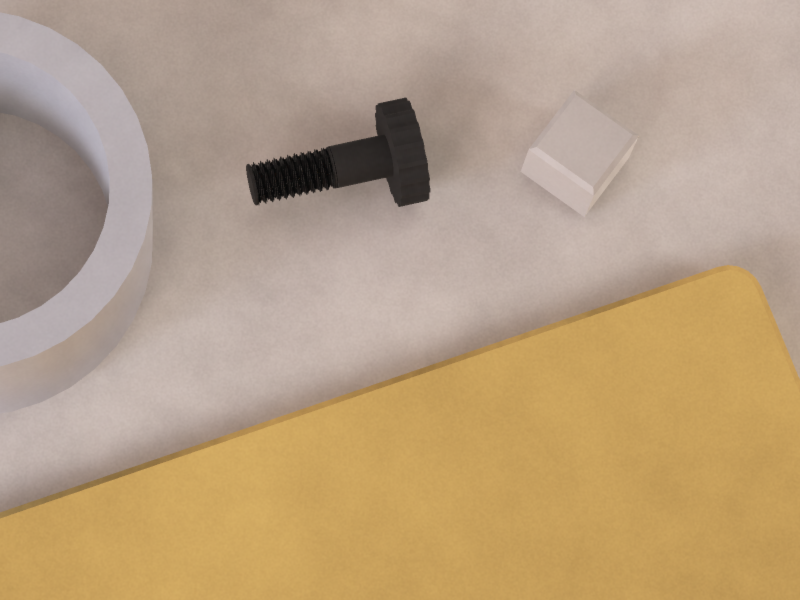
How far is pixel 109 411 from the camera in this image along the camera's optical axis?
0.797 meters

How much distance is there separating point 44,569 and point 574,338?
0.506ft

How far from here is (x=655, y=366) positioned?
0.799m

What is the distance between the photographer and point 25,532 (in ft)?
2.539

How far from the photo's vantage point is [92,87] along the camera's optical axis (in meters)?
0.771

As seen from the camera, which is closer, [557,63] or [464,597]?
[464,597]

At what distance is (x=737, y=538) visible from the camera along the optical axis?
2.585 ft

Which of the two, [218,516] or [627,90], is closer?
[218,516]

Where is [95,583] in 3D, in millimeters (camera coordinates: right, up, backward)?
(-79, -74, -772)

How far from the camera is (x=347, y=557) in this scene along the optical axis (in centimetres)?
77.9

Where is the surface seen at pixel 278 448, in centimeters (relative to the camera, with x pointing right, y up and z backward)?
(-3.2, -3.9, -78.5)

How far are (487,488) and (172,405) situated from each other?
88mm

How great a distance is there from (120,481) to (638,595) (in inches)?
5.49

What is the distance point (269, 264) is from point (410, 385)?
0.054 m

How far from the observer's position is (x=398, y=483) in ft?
2.576

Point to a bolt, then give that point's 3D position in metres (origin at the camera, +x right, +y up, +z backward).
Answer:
[354,162], at (-0.012, 0.037, -0.801)

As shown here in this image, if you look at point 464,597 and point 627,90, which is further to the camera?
point 627,90

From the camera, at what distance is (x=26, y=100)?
0.802 meters
